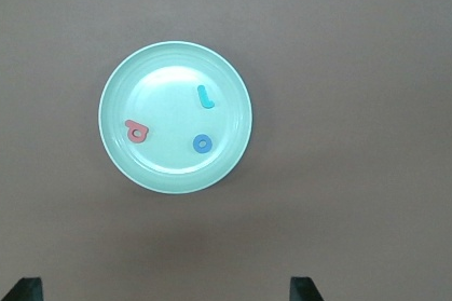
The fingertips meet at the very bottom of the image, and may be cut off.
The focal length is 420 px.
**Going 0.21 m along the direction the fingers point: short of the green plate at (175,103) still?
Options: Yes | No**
Yes

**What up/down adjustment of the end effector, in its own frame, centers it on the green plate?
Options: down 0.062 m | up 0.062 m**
up 0.062 m

